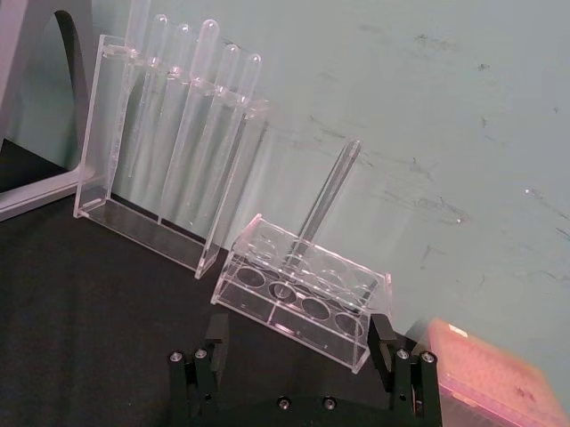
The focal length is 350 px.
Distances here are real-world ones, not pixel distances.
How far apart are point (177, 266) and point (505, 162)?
334 mm

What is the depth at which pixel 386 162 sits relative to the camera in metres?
0.348

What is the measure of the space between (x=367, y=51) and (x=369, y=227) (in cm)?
17.4

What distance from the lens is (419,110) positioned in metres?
0.324

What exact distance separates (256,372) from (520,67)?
339mm

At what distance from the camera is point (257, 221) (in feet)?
1.233

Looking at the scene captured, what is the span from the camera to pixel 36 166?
43.2 centimetres

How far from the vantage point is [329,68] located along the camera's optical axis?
0.332 metres

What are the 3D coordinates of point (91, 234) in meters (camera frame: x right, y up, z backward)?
(-0.197, -0.021, -0.359)

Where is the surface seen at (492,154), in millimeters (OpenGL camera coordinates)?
(193, 55, -320)

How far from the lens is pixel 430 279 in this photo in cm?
37.8

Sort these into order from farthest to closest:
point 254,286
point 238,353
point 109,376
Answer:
point 254,286
point 238,353
point 109,376

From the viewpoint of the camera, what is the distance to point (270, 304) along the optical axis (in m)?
0.358

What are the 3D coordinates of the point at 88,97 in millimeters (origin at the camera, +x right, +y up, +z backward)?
(-206, 124, -369)

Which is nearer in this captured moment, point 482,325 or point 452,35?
point 452,35

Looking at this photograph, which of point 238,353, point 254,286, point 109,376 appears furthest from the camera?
point 254,286

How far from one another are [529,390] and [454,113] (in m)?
0.262

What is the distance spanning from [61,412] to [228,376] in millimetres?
114

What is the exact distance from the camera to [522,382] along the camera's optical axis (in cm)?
32.5

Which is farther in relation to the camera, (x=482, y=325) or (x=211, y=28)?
(x=482, y=325)

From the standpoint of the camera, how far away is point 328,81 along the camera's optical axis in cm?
33.6

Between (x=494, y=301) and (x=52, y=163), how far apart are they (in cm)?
55.5

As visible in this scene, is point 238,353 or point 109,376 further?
point 238,353
